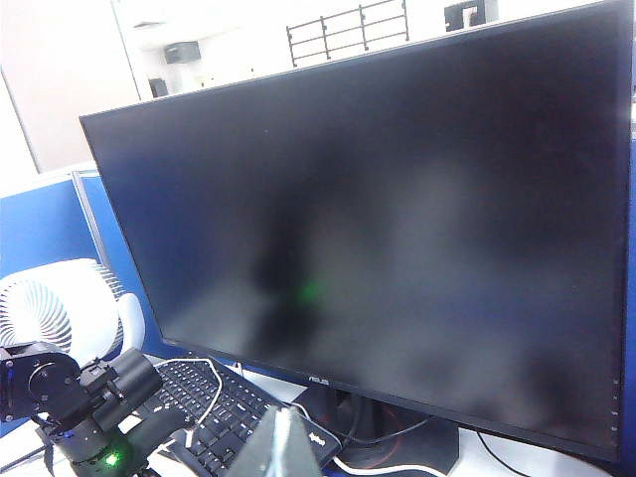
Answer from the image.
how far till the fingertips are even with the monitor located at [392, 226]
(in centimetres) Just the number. 25.3
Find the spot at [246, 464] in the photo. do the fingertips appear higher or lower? higher
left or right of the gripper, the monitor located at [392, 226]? right
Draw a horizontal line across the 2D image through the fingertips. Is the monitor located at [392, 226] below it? no
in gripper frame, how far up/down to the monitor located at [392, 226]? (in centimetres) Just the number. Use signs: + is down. 10.0
